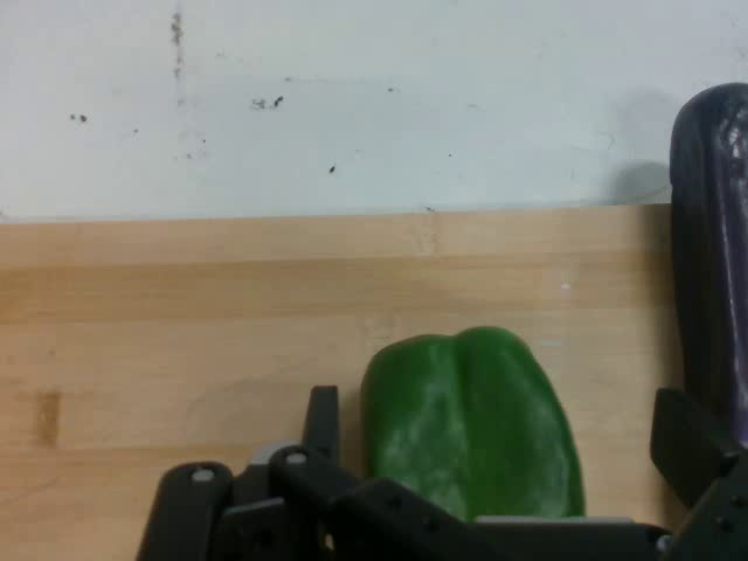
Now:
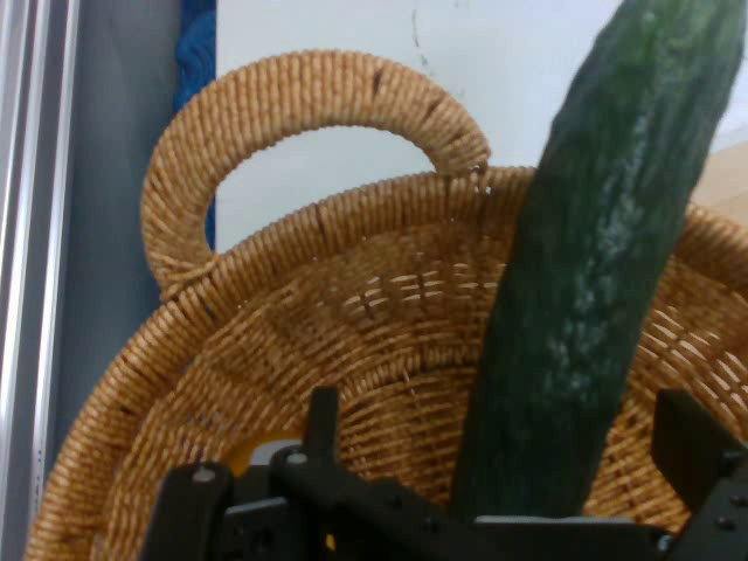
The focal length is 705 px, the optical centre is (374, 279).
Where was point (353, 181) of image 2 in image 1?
out of view
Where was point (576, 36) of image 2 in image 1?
[69, 74]
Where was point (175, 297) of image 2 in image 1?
out of view
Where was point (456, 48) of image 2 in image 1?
out of view
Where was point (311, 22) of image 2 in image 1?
out of view
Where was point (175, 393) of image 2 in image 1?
out of view
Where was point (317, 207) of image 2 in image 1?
out of view
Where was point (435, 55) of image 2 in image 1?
out of view
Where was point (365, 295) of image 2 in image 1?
out of view
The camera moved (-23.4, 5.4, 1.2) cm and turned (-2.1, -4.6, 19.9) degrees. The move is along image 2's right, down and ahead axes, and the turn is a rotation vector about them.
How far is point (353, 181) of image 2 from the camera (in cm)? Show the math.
Match in image 1: out of view, so can't triangulate
Depth ≈ 32.8 cm
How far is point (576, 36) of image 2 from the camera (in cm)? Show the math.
Match in image 1: (69, 74)
Lens distortion: small
With the camera's turn undone = (69, 74) rotated by (2.1, 4.6, -19.9) degrees = (77, 158)
Parallax in x = 77 - 576 = -499 px
Pixels from centre = 77 - 374 = -297 px
Depth = (focal length × move right - pixels from centre × move ahead) / parallax = (705 × (-23.4) - (-297) × 1.2) / (-499) = (-16497 - (-356.4)) / (-499) = -16140.6 / (-499) = 32.3 cm
